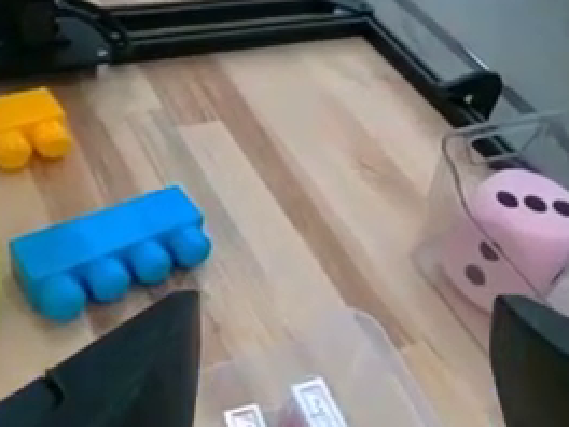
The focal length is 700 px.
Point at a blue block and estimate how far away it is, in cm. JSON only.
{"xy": [117, 249], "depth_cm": 46.5}
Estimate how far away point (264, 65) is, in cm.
72.3
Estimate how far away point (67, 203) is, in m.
0.531
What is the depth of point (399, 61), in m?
0.763
